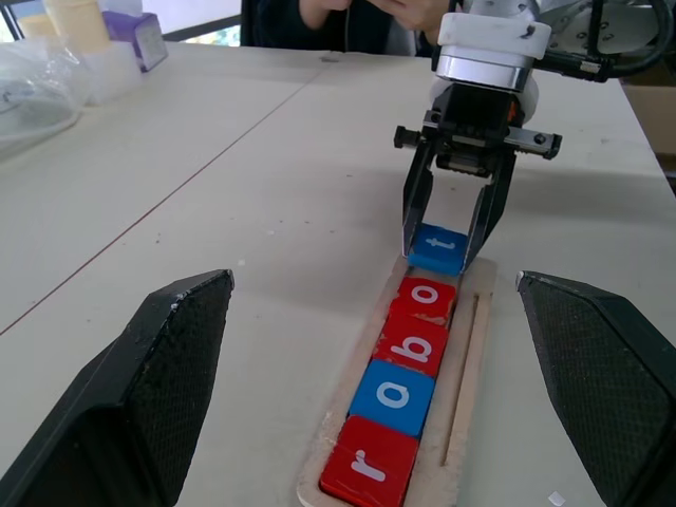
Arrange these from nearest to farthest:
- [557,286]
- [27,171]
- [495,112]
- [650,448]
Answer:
[650,448]
[557,286]
[495,112]
[27,171]

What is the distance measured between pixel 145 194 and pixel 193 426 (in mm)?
285

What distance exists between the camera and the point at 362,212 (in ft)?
0.973

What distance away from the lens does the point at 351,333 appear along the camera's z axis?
8.31 inches

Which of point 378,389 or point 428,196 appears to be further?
point 428,196

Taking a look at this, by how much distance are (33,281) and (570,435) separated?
285mm

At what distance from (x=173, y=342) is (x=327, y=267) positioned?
0.184 metres

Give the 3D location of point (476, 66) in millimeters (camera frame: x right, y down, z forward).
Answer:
(66, -85, 185)

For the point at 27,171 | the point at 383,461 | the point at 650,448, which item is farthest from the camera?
the point at 27,171

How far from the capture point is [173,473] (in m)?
0.069

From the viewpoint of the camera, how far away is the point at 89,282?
0.248 meters

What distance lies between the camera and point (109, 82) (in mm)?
483

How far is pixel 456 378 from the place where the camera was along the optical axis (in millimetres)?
188

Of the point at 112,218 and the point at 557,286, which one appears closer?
the point at 557,286

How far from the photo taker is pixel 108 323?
0.223 meters

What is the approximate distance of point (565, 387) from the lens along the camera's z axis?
0.079m

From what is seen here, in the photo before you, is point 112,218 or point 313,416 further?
point 112,218

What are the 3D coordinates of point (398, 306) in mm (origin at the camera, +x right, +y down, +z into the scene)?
(35, 28, 220)

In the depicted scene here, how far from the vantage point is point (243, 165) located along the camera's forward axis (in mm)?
358

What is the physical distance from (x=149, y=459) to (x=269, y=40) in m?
0.806

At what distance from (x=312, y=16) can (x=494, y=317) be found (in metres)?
0.636

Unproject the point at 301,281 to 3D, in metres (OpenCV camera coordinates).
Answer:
(-0.018, 0.016, 0.242)

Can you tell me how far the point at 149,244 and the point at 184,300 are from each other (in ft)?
0.731
